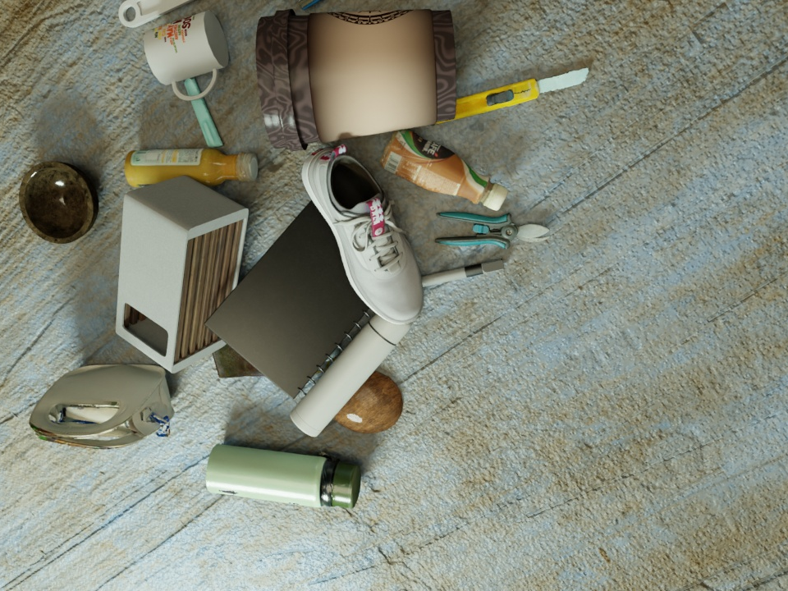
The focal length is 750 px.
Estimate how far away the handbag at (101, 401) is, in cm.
113.1
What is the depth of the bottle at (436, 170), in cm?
98.2
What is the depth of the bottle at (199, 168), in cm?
106.9
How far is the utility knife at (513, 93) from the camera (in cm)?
96.3
